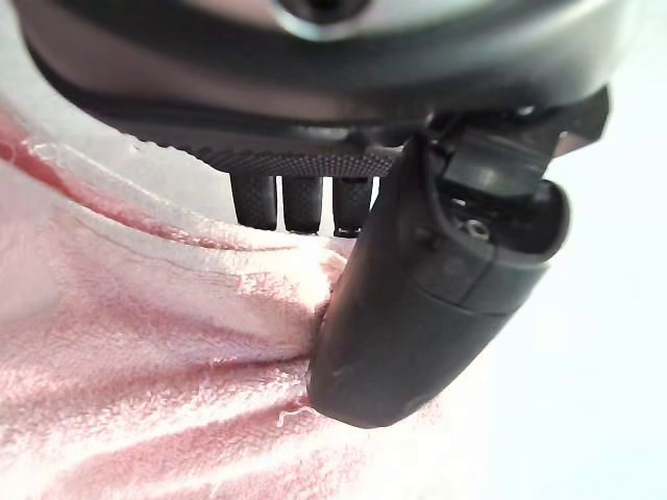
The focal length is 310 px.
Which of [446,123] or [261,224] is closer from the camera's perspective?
[446,123]

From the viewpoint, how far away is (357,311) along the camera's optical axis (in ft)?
0.230

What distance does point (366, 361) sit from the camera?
7.5cm

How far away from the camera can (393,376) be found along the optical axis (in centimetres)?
7.4

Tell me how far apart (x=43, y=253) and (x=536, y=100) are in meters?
0.175

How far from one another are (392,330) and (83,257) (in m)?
0.132

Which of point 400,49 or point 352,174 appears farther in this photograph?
point 352,174

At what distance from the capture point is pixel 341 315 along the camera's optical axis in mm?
77

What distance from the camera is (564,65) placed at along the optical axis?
0.042 metres

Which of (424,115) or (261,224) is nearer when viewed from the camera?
(424,115)

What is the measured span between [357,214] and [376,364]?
0.200 feet

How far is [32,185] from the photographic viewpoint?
0.139 metres

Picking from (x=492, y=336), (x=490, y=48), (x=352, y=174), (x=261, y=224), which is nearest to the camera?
(x=490, y=48)

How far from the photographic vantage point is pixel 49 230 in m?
0.132

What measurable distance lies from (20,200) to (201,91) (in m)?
0.149

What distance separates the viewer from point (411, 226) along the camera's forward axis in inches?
2.16

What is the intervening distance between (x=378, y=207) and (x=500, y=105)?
2.7 centimetres

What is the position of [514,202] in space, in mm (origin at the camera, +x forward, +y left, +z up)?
(56, -32, 11)

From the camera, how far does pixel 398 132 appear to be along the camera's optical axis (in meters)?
0.052

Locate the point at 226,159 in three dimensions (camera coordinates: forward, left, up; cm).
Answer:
(7.4, 2.6, 2.5)

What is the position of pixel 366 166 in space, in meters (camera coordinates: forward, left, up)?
(0.078, -0.007, 0.024)

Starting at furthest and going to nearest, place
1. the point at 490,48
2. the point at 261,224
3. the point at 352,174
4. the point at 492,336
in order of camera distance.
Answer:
the point at 261,224 > the point at 352,174 > the point at 492,336 > the point at 490,48

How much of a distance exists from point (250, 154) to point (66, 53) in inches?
1.32
